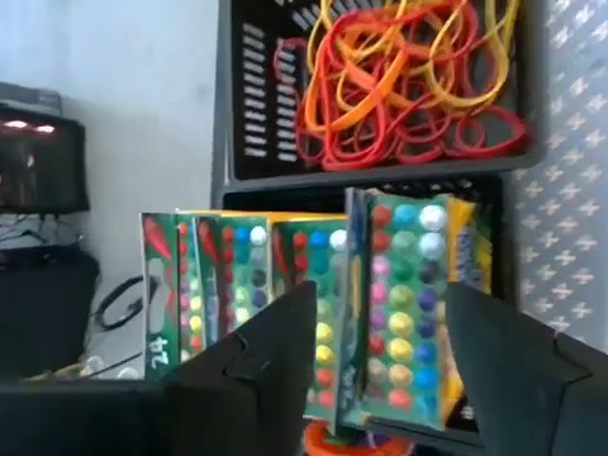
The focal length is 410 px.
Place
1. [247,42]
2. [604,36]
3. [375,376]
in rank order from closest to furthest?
[375,376] → [604,36] → [247,42]

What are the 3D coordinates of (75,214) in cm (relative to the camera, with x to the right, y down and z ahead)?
(-119.7, -6.9, 228.7)

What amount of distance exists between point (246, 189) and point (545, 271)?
15.6 centimetres

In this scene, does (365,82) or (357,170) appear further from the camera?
(365,82)

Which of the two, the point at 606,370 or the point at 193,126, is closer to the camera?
the point at 606,370

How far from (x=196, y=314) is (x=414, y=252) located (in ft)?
0.325

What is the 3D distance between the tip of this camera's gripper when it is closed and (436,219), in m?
0.039

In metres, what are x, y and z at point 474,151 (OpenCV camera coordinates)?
(0.079, -0.035, 0.182)

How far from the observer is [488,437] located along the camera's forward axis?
0.079 metres

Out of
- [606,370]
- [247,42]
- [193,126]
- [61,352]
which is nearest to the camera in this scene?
[606,370]

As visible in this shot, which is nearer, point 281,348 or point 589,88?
point 281,348

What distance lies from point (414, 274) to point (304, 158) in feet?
0.455

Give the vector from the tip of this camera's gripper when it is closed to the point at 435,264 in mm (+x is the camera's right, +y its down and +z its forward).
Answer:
(22, -8, 24)

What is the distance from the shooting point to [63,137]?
7.103 feet

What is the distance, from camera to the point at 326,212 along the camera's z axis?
216 mm

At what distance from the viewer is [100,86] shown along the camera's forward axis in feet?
7.021

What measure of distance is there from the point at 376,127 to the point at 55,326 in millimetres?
2229

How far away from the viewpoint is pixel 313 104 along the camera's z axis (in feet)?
0.761

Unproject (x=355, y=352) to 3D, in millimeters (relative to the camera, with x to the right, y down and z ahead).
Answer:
(18, 44, 142)

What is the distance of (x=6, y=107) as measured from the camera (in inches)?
79.60

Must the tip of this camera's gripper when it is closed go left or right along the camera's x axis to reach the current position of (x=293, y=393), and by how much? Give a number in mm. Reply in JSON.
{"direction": "left", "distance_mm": 24}

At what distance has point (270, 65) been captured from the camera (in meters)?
0.245

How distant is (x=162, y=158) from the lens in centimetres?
188.6

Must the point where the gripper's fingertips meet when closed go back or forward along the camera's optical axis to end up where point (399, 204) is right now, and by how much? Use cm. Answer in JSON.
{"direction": "forward", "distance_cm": 3.1}

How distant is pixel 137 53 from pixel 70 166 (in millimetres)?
673

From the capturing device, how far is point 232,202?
0.774 feet

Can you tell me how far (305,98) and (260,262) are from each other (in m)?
0.131
